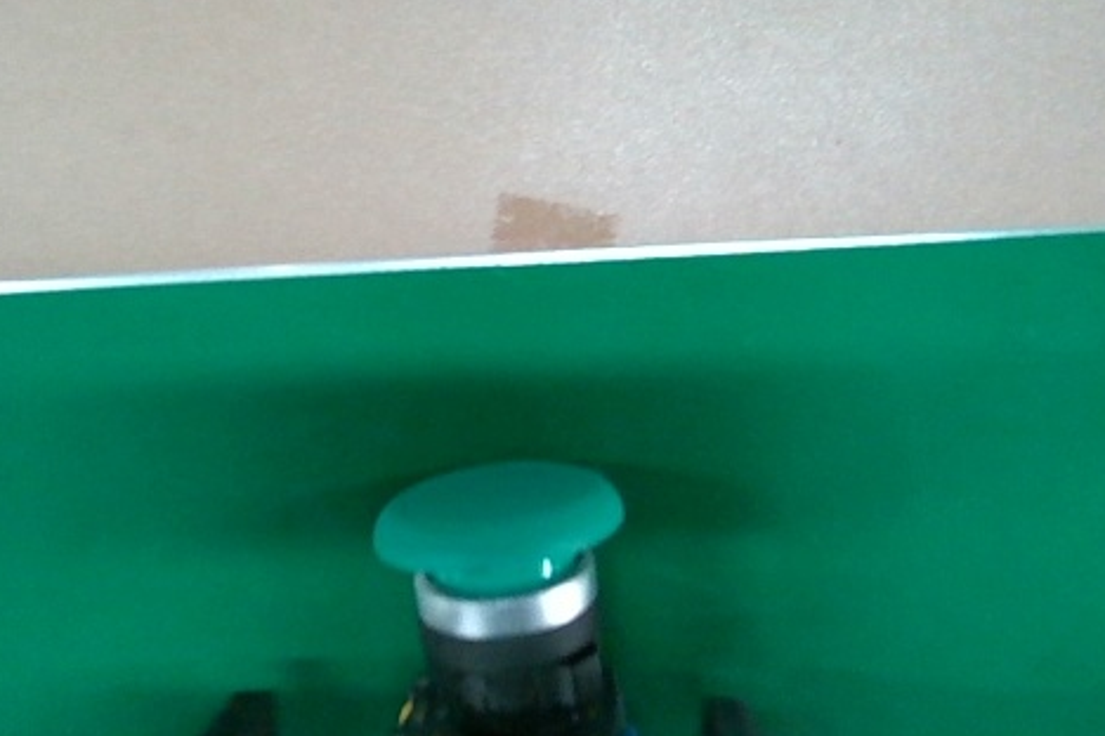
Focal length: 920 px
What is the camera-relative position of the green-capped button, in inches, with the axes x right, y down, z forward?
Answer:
(-0.4, 0.8, 5.7)
